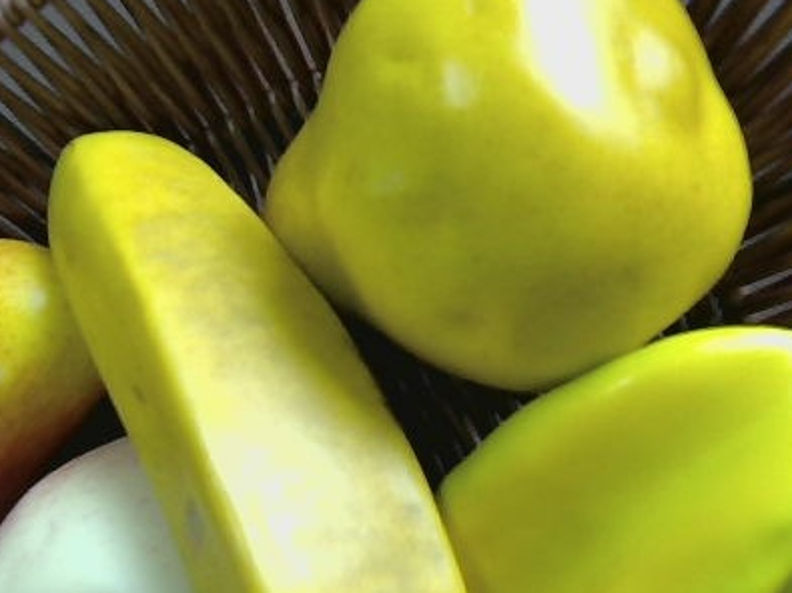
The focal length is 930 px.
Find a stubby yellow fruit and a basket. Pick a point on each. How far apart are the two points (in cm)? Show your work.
Stubby yellow fruit: pixel (514, 185), depth ≈ 13.2 cm
Basket: pixel (189, 39), depth ≈ 20.2 cm
Gap in the image plane ≈ 7.6 cm
Depth gap = 20.2 − 13.2 = 7.0 cm
Distance = √(gap in the image plane² + depth gap²) = √(7.6² + 7.0²) = 10.3 cm
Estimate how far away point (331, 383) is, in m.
0.154
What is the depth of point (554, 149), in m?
0.130
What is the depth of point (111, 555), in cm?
16.3
